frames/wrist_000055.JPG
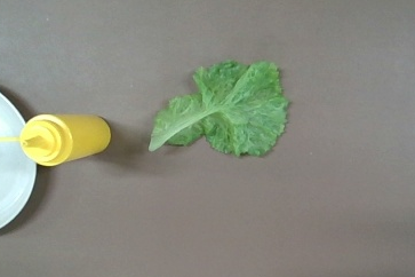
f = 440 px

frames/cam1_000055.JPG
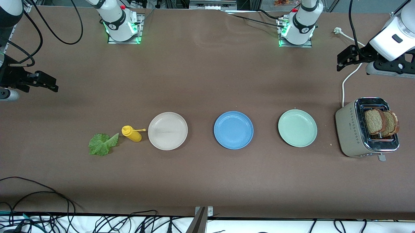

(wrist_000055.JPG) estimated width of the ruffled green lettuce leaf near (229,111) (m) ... 0.143
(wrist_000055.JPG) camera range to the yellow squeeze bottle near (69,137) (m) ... 0.414
